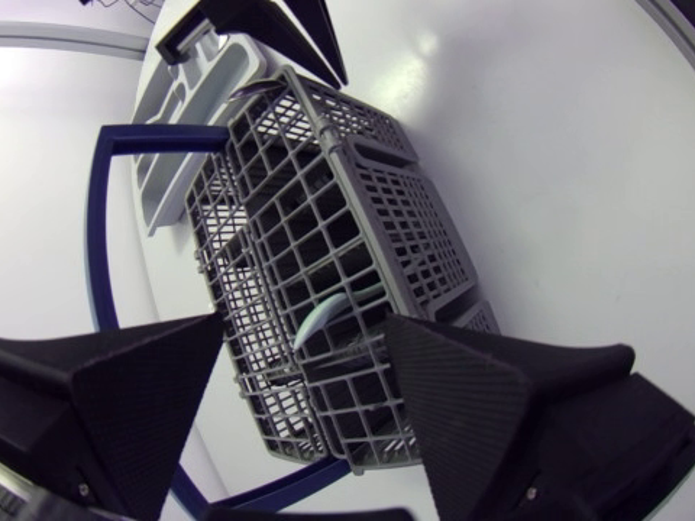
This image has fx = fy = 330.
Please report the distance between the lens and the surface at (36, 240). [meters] Approx. 0.482 m.
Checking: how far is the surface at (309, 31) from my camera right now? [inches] Approx. 5.9 in.
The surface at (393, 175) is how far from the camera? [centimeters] Approx. 18.9 cm.
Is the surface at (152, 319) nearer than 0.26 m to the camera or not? No.
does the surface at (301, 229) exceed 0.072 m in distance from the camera Yes.
